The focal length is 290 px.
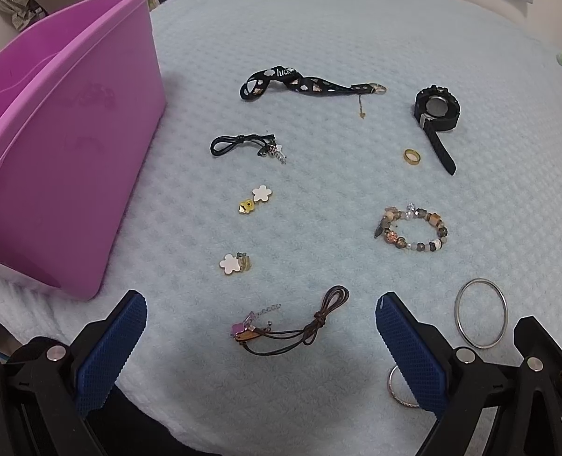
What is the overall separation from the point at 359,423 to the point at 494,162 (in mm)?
363

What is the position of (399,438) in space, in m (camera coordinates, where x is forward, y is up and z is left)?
(0.178, -0.178, -0.103)

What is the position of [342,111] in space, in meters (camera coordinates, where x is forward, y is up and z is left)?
(0.347, 0.151, -0.083)

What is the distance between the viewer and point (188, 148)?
1.043ft

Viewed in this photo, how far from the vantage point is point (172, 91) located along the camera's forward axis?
14.83 inches

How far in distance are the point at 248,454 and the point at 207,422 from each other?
44 millimetres

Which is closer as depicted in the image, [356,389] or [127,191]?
[356,389]

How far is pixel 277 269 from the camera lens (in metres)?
0.249

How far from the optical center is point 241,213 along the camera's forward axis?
275 mm

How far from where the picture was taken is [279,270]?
0.248 meters

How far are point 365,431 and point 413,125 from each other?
0.357 meters

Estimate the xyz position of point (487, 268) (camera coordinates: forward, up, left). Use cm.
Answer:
(24.5, -4.6, -22.1)

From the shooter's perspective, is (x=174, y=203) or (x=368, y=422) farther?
(x=174, y=203)

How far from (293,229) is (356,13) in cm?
60.8

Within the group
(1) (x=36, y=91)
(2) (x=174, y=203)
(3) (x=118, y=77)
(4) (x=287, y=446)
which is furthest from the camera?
(2) (x=174, y=203)

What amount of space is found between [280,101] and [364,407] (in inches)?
14.20

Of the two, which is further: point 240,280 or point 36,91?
point 240,280

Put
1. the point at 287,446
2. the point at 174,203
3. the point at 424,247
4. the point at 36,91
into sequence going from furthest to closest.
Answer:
the point at 174,203, the point at 424,247, the point at 287,446, the point at 36,91

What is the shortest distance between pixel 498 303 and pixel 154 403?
1.110 feet

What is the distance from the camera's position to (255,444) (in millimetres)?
181

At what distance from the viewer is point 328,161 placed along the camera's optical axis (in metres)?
0.307

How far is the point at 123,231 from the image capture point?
26.5 centimetres

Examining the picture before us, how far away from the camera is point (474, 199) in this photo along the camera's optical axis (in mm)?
284
